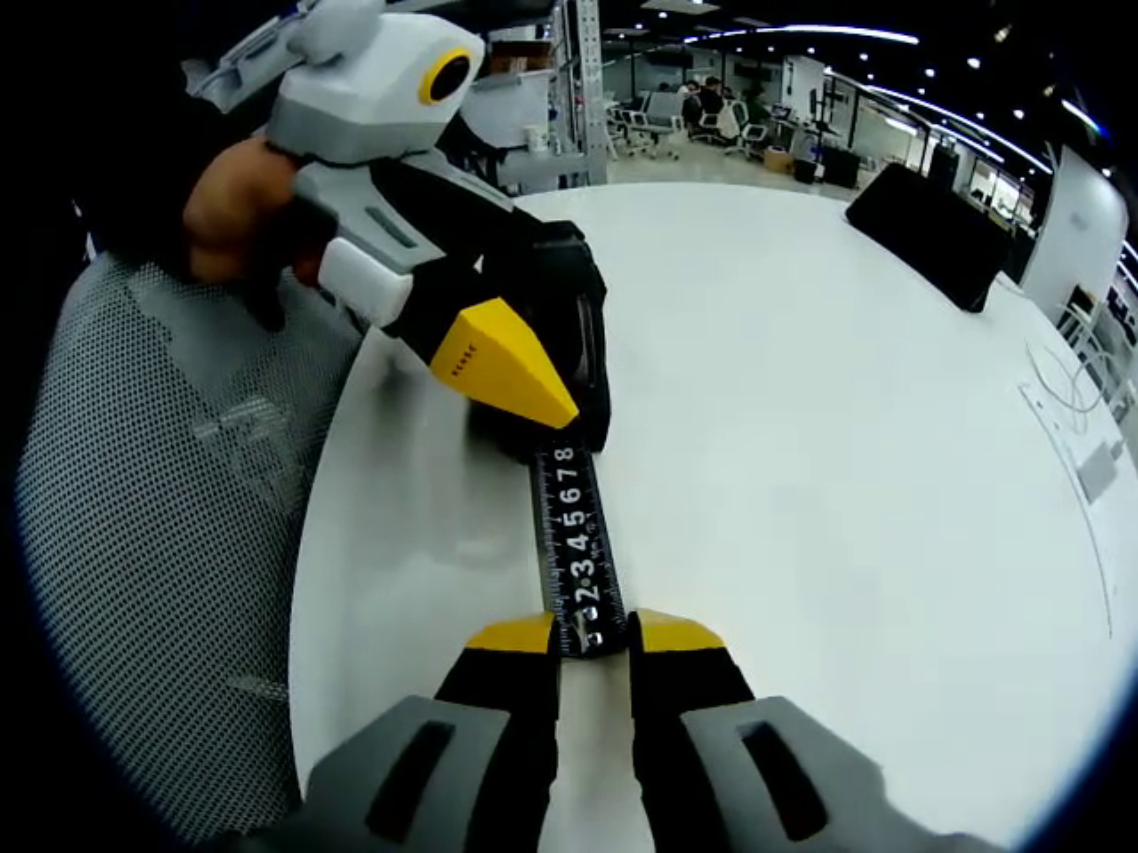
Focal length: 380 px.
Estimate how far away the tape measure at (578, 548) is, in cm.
13.2
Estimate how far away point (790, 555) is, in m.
0.129
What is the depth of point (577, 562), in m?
0.124
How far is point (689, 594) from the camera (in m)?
0.126
